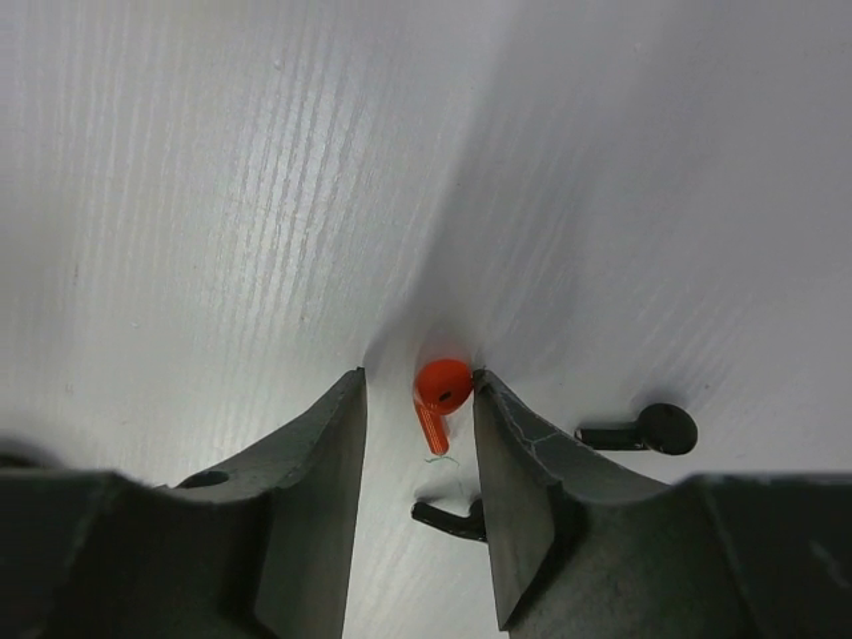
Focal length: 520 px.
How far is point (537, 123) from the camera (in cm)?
12.0
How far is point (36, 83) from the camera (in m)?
0.128
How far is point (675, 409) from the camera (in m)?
0.144
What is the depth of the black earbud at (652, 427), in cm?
13.9
